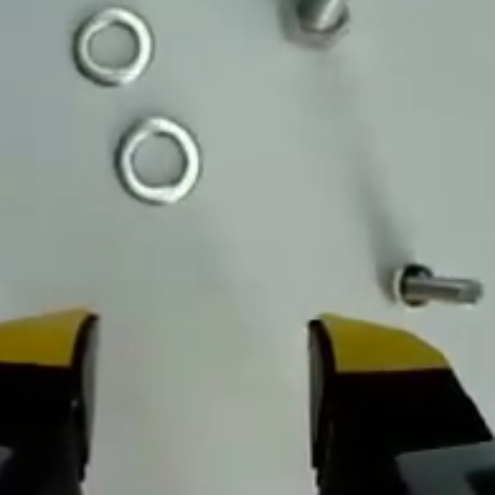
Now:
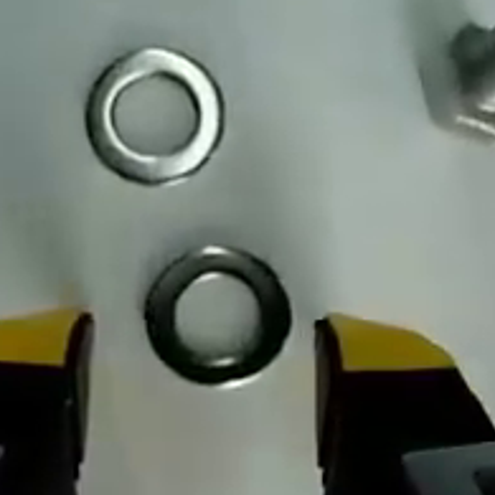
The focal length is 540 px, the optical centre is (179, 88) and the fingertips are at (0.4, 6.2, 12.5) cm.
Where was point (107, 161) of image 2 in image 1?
[86, 74]
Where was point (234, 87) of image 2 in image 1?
[157, 26]
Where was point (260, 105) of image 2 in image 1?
[174, 34]
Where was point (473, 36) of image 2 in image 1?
out of view
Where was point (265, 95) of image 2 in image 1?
[176, 28]
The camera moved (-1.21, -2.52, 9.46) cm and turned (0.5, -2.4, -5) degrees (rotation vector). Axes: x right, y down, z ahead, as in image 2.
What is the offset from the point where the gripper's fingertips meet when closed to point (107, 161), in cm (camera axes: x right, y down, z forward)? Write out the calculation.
Same point in image 1: (86, 74)
Lens distortion: small
Corrected for the turn = (86, 74) rotated by (-0.5, 2.4, 5) degrees = (110, 72)
Parallax in y = 72 - 161 = -89 px
Pixels from centre = 72 - 88 = -16 px
Depth = (focal length × move down - pixels from centre × move ahead) / parallax = (540 × (-2.52) - (-16) × 9.46) / (-89) = (-1360.8 - (-151.36)) / (-89) = -1209.44 / (-89) = 13.6 cm
Right of the camera = (x - centre x) × depth / focal length = (107 - 179) × 13.6 / 540 = -1.8 cm
Down from the camera = (y - centre y) × depth / focal length = (161 - 88) × 13.6 / 540 = 1.8 cm
Offset = (right, down, depth) - fingertips = (-1.8, 1.8, 13.6) - (0.4, 6.2, 12.5) = (-2.2, -4.4, 1.1) cm
Between the fingers? no
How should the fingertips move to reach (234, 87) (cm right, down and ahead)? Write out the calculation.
Same point in image 1: (157, 26)
Lens distortion: small
Corrected for the turn = (157, 26) rotated by (-0.5, 2.4, 5) degrees = (185, 30)
Parallax in y = 30 - 87 = -57 px
Pixels from centre = 30 - 88 = -58 px
Depth = (focal length × move down - pixels from centre × move ahead) / parallax = (540 × (-2.52) - (-58) × 9.46) / (-57) = (-1360.8 - (-548.68)) / (-57) = -812.12 / (-57) = 14.2 cm
Right of the camera = (x - centre x) × depth / focal length = (234 - 179) × 14.2 / 540 = 1.4 cm
Down from the camera = (y - centre y) × depth / focal length = (87 - 88) × 14.2 / 540 = 0.0 cm
Offset = (right, down, depth) - fingertips = (1.4, 0.0, 14.2) - (0.4, 6.2, 12.5) = (1.0, -6.2, 1.7) cm
Between the fingers? no
